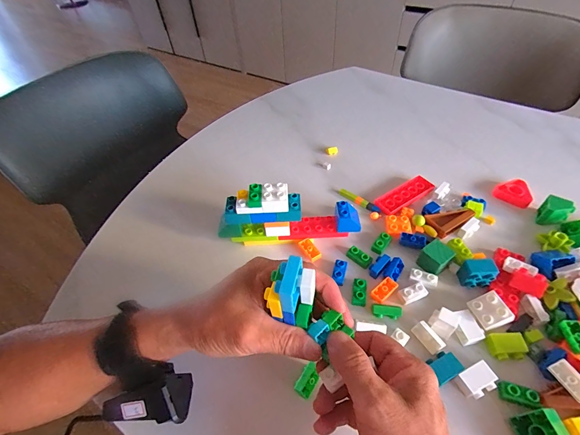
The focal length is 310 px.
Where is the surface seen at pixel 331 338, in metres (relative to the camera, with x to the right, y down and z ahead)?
(0.033, 0.097, 0.250)

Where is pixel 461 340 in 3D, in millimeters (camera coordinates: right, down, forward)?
(185, 133, 334)

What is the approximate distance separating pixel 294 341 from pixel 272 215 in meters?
0.17

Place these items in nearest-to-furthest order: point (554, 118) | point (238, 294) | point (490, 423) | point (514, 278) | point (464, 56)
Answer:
point (238, 294), point (490, 423), point (514, 278), point (554, 118), point (464, 56)

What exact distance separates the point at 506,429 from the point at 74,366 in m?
0.40

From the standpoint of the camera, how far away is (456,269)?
1.280 feet

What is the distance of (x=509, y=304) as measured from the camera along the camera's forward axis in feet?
1.15

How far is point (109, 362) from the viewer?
0.904ft

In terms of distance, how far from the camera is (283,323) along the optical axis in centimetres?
25.1

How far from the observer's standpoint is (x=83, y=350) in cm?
28.3

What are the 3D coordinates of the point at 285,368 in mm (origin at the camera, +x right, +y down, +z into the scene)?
(-5, 156, 320)

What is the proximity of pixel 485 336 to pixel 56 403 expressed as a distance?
0.42 meters

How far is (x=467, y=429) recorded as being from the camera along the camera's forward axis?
0.939ft

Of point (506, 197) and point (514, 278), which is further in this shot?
point (506, 197)

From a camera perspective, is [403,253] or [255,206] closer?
[255,206]

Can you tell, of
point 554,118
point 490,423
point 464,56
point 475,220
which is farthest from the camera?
point 464,56

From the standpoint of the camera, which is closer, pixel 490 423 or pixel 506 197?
pixel 490 423

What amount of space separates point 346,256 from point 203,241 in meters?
0.20

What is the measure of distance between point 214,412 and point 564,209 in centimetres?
49.9

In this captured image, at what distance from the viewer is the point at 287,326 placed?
0.25 meters

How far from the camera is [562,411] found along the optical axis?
0.28 meters

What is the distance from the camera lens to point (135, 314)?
27.9 centimetres

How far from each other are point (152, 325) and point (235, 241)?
0.18 meters
